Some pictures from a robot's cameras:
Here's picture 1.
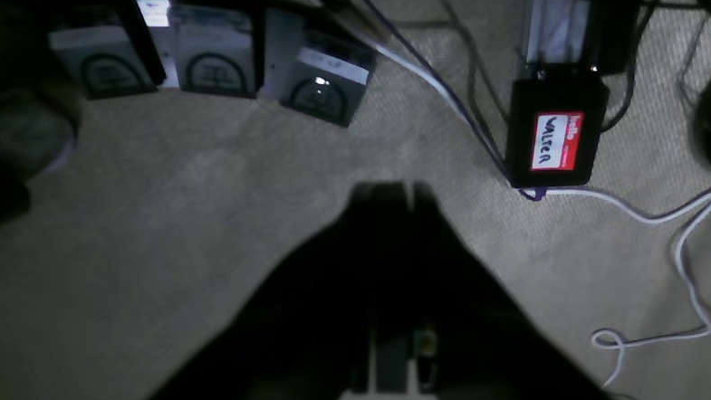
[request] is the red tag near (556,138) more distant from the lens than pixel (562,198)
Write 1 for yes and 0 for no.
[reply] 0
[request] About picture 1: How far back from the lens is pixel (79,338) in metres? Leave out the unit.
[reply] 0.887
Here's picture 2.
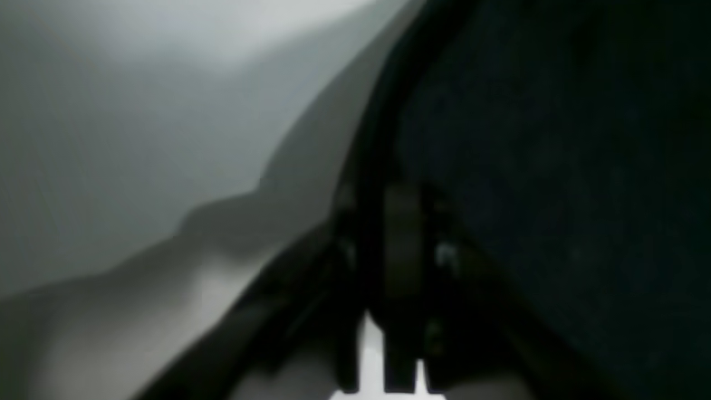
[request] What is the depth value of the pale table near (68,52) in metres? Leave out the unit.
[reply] 0.118
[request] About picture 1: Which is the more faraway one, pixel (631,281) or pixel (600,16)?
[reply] pixel (631,281)
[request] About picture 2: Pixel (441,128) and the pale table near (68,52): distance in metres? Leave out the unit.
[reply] 0.091
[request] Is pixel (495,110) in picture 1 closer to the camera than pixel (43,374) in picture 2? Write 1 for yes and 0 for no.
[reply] 0
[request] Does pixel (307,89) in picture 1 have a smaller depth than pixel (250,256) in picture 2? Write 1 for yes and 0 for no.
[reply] 0
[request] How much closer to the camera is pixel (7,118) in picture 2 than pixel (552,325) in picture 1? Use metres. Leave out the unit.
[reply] 0.703
